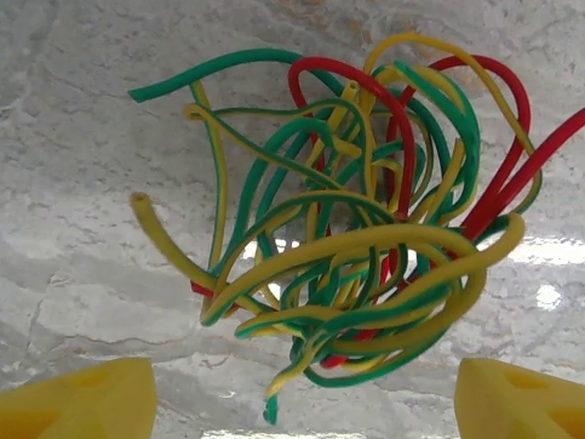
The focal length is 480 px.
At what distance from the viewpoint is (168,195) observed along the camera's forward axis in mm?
145

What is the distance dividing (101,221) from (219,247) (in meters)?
0.038

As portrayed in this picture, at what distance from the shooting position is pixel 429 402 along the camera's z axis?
0.555ft

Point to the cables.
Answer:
(353,266)

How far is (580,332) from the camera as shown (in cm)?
15.8

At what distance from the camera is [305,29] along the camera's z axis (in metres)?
0.127

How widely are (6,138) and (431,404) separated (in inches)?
6.46

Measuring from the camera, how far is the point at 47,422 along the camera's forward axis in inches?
2.91

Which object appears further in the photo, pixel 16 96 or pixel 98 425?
pixel 16 96

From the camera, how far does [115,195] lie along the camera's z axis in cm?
14.5

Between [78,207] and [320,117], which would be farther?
[78,207]

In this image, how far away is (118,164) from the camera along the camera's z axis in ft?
0.464

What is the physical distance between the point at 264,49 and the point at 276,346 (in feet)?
0.314

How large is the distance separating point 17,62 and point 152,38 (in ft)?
0.129

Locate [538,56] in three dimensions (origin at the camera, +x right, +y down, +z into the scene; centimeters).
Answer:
(6.7, -4.5, 12.7)

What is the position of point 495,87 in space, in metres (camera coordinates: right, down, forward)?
(0.055, -0.036, 0.127)

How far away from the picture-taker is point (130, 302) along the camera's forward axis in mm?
158

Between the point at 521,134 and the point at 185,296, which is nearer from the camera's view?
the point at 521,134
